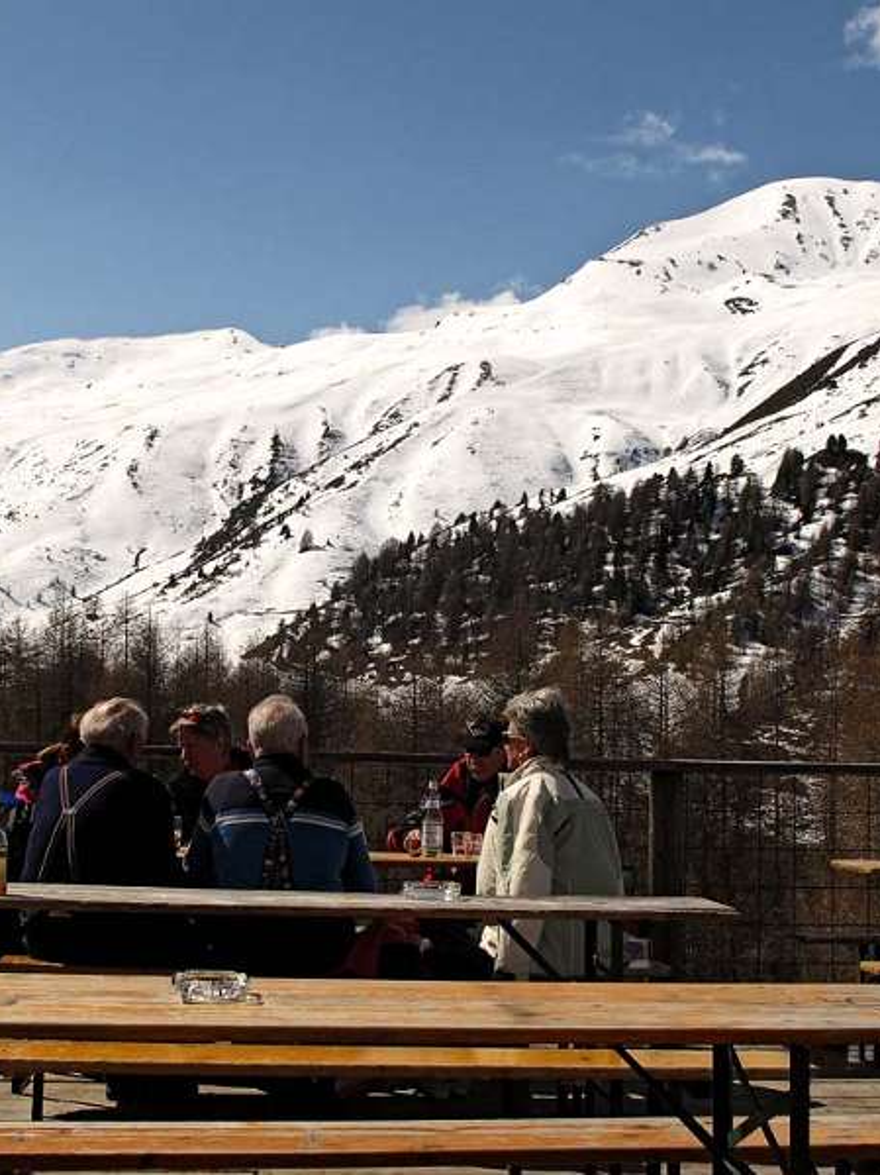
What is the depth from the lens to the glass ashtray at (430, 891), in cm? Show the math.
Edges: (400, 891), (461, 891)
Actual span parallel to the image plane ≈ 21.1 cm
Apparent span = 461 - 400 = 61 px
Focal length ≈ 1700 px
Depth = focal length * actual span / apparent span = 1700 * 21.1 / 61 = 588.0 cm
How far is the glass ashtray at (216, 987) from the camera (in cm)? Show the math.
Edges: (175, 992), (260, 993)
Actual span parallel to the image plane ≈ 18.3 cm
Apparent span = sqrt((260 - 175)^2 + (993 - 992)^2) = 85 px
Depth = focal length * actual span / apparent span = 1700 * 18.3 / 85 = 366.0 cm
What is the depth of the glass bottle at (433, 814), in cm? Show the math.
Edges: (432, 781), (432, 857)
Actual span parallel to the image plane ≈ 35.6 cm
Apparent span = 857 - 781 = 76 px
Depth = focal length * actual span / apparent span = 1700 * 35.6 / 76 = 796.3 cm
